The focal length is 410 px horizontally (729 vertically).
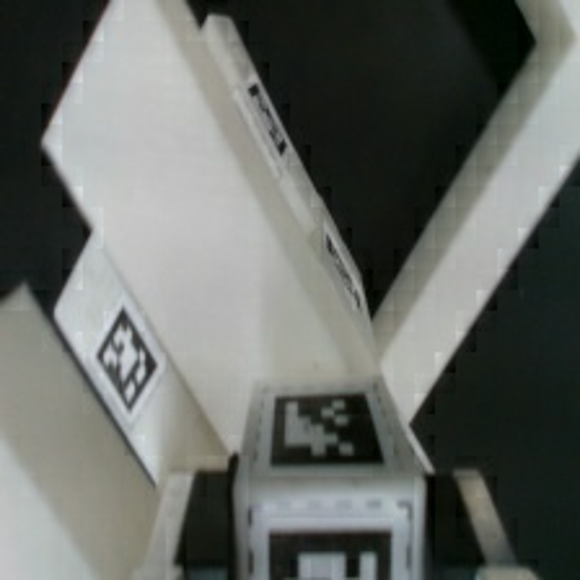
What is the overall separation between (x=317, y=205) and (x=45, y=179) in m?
0.13

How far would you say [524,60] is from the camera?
0.18 metres

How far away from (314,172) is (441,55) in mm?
62

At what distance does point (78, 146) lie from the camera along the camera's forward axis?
0.324 ft

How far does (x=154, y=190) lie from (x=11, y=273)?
14.8 centimetres

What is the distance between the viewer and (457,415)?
20.5cm

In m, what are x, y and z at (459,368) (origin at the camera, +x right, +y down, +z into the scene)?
(0.081, 0.023, 0.201)

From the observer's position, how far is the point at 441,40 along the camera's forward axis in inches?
6.99

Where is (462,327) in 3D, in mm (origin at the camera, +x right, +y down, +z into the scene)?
(68, 10, 165)

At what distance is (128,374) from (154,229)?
8.7 cm

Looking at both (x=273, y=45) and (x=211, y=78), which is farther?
(x=273, y=45)

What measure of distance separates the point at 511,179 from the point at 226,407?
11.9 centimetres

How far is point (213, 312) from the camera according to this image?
4.04 inches

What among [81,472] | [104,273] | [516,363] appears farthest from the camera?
[516,363]

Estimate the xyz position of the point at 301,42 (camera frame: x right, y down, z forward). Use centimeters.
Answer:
(0.3, -6.0, 18.1)

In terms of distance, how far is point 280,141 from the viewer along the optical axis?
7.00 inches

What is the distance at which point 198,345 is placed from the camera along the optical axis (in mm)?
104

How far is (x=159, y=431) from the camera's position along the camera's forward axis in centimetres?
17.7

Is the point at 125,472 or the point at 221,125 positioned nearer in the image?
the point at 221,125

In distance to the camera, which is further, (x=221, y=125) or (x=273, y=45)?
(x=273, y=45)

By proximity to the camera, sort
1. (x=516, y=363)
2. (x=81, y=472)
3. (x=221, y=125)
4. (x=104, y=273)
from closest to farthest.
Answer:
(x=221, y=125) → (x=81, y=472) → (x=104, y=273) → (x=516, y=363)

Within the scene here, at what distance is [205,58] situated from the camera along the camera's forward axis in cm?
11.3
